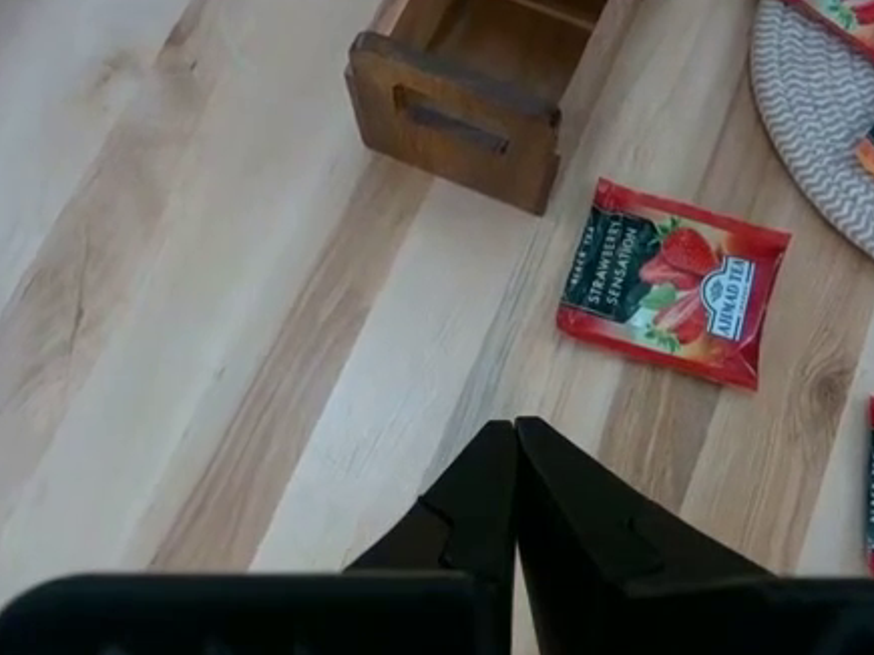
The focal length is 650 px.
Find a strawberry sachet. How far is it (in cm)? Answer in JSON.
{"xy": [676, 268], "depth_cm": 24.3}
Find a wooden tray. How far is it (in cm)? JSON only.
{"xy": [483, 53], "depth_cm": 26.6}
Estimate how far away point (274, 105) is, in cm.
26.8
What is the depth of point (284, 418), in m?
0.238
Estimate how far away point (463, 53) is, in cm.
26.6
